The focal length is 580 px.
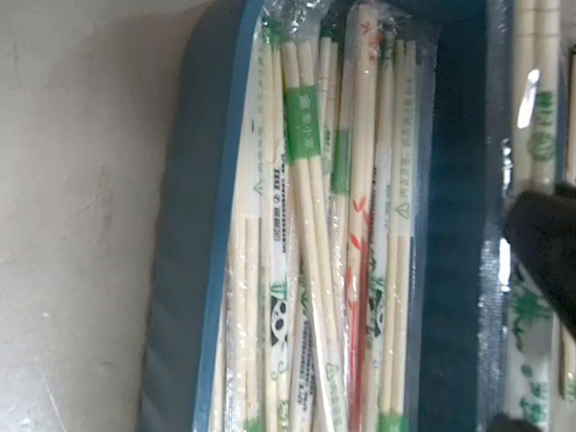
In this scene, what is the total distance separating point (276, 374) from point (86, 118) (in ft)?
0.379

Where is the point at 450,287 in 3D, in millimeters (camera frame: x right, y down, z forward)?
(73, 28, 288)

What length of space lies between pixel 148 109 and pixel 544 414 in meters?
0.157

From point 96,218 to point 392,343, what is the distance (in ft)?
0.453

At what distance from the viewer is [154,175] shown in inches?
8.58

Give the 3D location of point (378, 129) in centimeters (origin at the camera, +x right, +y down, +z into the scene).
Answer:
(3.7, -3.6, 25.3)

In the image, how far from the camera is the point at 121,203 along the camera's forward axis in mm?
211

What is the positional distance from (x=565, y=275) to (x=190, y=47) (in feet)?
0.459

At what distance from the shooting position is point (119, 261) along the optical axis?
214 mm

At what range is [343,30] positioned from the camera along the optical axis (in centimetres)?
24.3

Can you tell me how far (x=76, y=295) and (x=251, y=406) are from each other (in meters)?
0.075

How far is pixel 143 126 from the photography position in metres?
0.212

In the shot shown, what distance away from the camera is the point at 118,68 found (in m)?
0.203

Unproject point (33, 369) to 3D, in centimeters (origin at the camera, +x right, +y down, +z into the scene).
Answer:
(-9.0, 4.9, 20.0)

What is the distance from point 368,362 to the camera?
0.260 meters

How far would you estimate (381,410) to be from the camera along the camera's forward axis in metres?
0.268

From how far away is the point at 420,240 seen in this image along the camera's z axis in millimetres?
280

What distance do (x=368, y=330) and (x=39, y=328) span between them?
133mm
